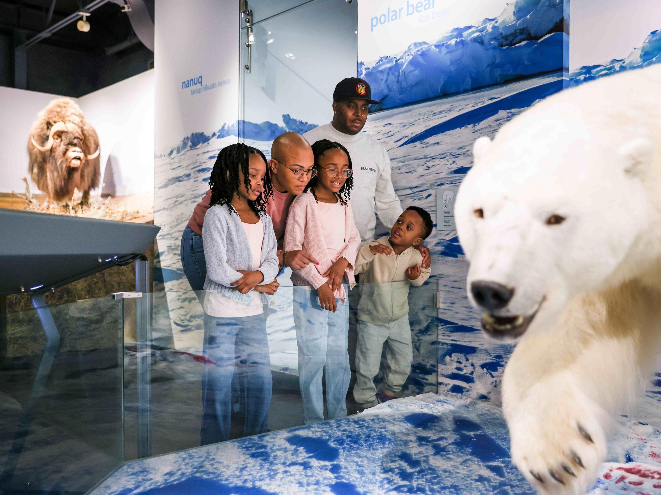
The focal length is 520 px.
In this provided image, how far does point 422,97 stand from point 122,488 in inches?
93.0

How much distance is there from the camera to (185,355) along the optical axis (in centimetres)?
180

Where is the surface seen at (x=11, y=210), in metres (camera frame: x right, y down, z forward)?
(-0.49, -0.06, 0.79)

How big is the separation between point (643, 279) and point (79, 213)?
569 cm

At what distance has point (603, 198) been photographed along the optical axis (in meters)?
0.56

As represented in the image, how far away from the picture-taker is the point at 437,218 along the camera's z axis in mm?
2858

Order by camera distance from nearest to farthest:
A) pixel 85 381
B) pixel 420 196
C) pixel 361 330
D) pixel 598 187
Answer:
1. pixel 598 187
2. pixel 85 381
3. pixel 361 330
4. pixel 420 196

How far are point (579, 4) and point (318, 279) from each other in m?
1.72

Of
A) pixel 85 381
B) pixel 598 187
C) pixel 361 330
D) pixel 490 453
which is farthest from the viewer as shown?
pixel 361 330

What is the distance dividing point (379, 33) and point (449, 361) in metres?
1.91

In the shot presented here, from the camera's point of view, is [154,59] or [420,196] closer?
[420,196]

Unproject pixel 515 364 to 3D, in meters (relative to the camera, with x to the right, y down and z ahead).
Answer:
(0.28, 0.18, 0.78)

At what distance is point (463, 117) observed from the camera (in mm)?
2735

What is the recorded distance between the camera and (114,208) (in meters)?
5.42

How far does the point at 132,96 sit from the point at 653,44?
4.58 meters

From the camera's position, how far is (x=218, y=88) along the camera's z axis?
13.5 ft

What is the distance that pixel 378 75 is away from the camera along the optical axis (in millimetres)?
3055

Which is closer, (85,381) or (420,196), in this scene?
(85,381)

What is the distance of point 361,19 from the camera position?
10.2 feet

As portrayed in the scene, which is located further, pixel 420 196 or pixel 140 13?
pixel 140 13

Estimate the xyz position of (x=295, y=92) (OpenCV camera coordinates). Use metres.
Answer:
(-0.27, -1.21, 4.00)

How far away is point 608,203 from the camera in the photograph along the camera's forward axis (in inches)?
22.2

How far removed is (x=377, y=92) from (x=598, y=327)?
2.54 metres
